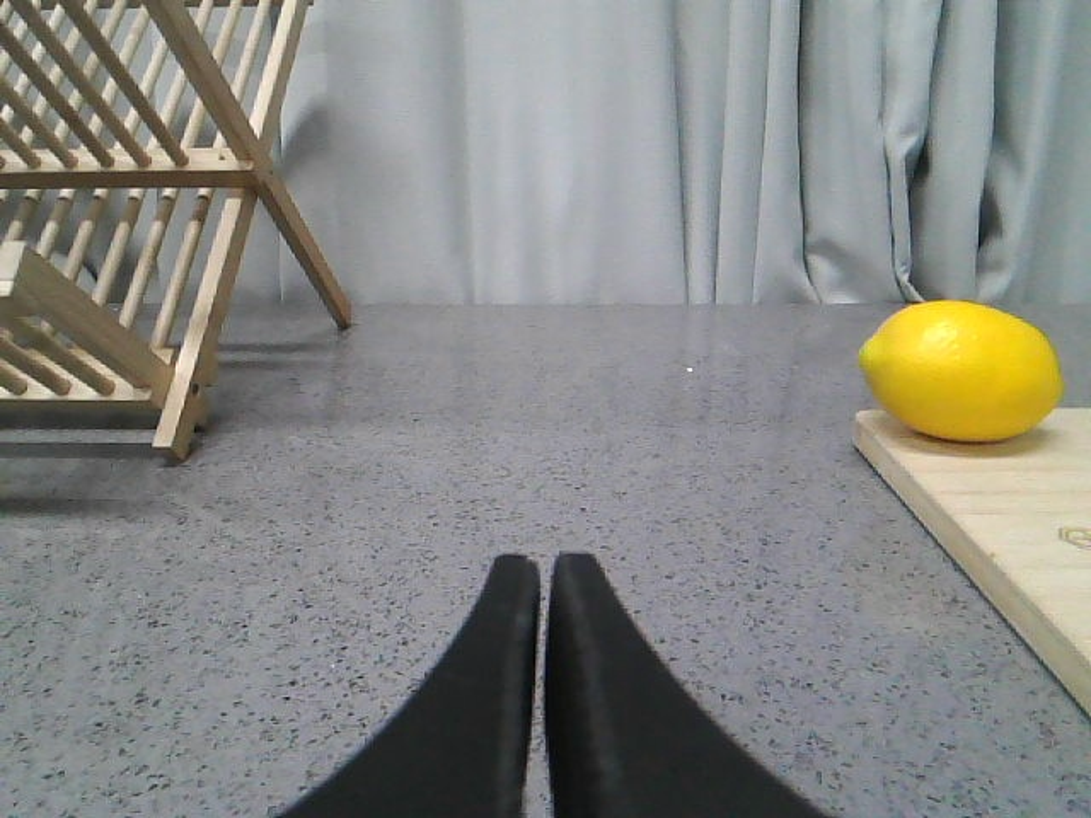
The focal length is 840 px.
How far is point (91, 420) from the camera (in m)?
0.496
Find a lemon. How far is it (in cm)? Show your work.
Position in the image: (964, 368)
Opposite edges: (962, 300), (962, 442)
Size in the image = 442 - 300 = 142 px
Physical size ≈ 6.4 cm
Depth = focal length × physical size / size in the image = 840 × 6.4 / 142 = 37.9 cm
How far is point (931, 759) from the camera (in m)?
0.233
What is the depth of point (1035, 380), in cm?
36.8
